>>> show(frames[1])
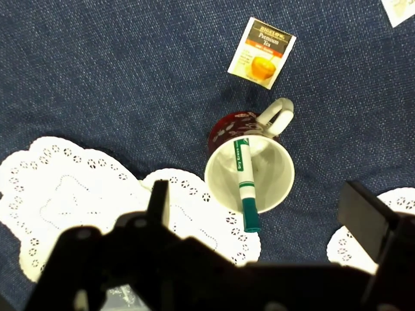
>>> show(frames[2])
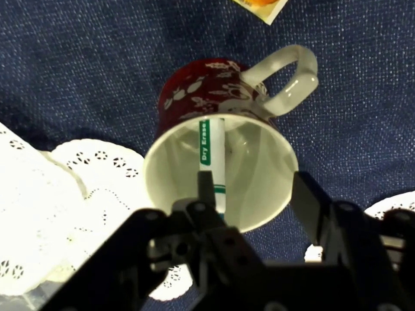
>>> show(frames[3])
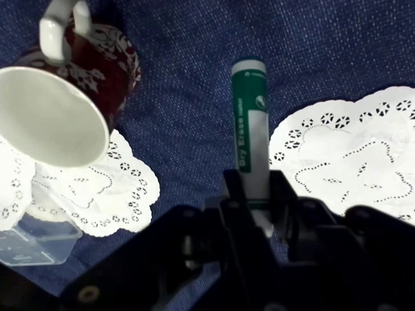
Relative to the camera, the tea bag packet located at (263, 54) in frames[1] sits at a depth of 37 centimeters.
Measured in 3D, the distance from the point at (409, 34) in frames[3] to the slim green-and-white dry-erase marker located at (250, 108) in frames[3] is 17 centimeters.
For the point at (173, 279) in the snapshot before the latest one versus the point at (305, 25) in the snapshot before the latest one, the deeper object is the point at (173, 279) in the snapshot before the latest one.
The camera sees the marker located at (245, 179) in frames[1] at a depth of 36 centimeters.
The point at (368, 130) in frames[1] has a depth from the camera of 40 centimeters.
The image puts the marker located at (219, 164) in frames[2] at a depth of 22 centimeters.
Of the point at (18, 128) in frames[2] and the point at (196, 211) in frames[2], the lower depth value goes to the point at (196, 211) in frames[2].
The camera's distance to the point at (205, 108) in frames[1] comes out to 40 centimeters.
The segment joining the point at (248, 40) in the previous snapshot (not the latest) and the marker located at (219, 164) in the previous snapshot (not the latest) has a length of 9 centimeters.
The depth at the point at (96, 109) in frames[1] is 40 centimeters.
